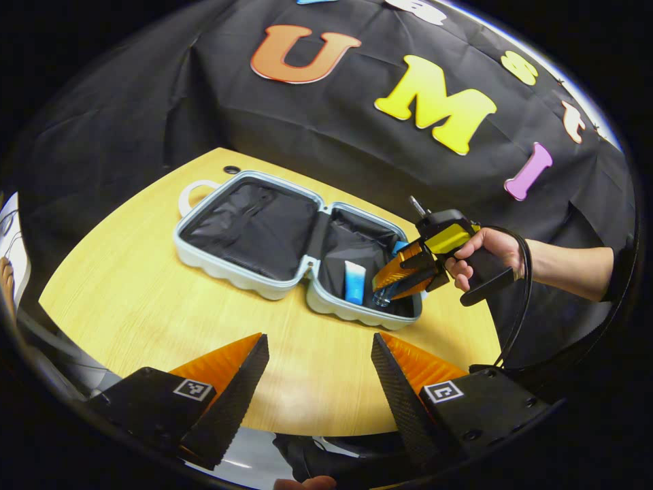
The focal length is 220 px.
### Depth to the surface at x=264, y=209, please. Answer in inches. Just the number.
16.4

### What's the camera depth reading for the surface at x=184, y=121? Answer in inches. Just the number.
20.1

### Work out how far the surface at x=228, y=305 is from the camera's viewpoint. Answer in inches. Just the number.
11.1

